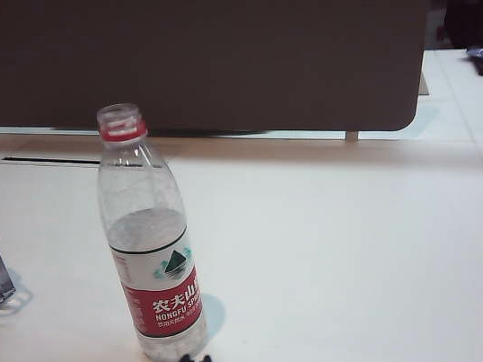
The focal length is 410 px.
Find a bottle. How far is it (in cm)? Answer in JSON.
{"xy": [143, 215], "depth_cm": 29.4}
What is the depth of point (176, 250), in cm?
31.5
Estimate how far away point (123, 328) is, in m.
0.411
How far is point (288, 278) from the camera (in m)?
0.450
